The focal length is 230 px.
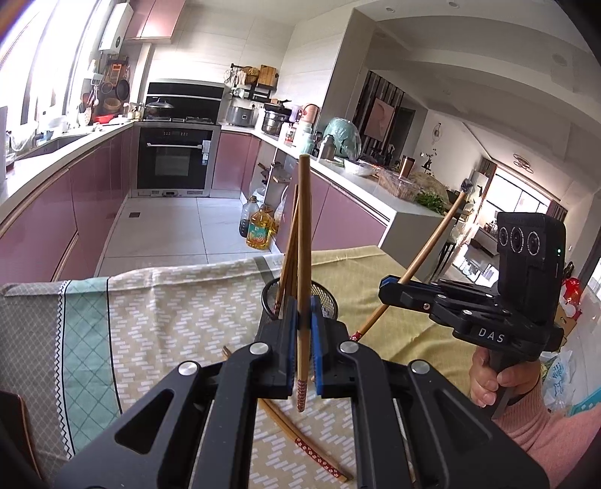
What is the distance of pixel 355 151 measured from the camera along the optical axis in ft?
5.578

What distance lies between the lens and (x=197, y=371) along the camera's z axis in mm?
65

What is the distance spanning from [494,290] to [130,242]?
192.9cm

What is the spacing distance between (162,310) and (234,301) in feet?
0.389

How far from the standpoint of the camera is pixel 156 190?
2026mm

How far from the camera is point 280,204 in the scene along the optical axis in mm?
1787

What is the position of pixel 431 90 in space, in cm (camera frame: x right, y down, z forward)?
(221.2, -260.1, 283.5)

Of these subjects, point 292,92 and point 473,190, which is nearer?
point 292,92

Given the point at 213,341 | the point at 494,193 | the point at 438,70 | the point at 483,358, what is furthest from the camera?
the point at 494,193

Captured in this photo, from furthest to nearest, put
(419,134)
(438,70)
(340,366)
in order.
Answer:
(419,134) → (438,70) → (340,366)

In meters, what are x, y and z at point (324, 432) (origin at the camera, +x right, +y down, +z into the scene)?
(0.027, 0.223, 0.205)

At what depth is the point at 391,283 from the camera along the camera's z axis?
171 mm

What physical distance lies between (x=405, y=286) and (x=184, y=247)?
5.534 feet

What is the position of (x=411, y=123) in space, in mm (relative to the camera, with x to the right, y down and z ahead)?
(2234, -2439, 3864)

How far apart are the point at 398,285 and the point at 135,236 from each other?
6.212ft

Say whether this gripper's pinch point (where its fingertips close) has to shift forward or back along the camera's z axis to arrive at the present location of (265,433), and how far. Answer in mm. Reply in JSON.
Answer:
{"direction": "forward", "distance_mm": 60}

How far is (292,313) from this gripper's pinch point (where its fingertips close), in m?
0.026

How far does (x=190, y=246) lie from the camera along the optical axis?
5.211ft

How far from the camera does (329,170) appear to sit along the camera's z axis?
1.114 metres

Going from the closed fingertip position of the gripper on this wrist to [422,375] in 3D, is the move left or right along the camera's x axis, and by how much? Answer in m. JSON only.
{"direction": "right", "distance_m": 0.041}

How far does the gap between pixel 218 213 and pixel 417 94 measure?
407.7 centimetres

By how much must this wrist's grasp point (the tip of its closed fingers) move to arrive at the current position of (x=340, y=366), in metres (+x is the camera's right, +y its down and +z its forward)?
(0.014, 0.009, -0.057)

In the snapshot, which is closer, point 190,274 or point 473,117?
point 190,274

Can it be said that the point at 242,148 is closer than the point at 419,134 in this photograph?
Yes

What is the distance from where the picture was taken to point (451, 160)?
4.553 m

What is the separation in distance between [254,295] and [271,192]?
1575 millimetres

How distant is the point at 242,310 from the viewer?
34.3 centimetres
